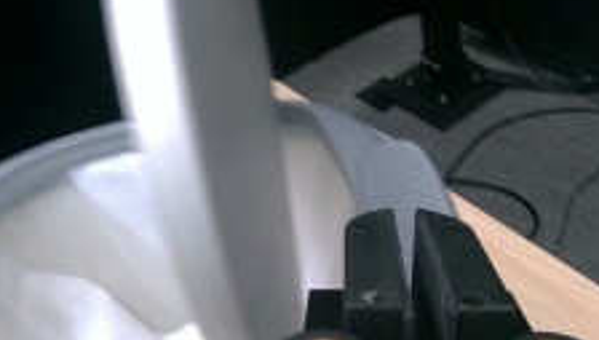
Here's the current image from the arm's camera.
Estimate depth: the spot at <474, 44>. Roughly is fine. About 174 centimetres from the camera.
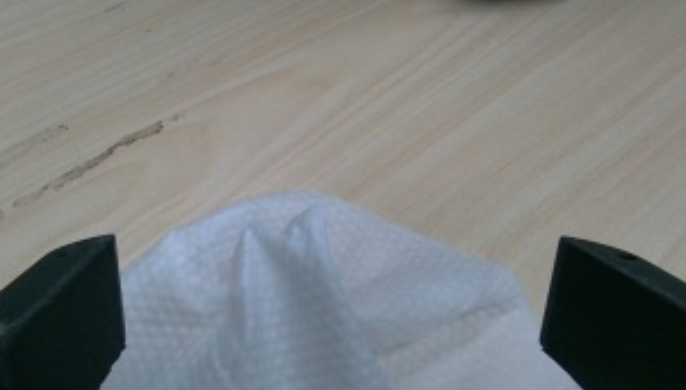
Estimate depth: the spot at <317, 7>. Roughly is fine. About 24 centimetres from the camera.
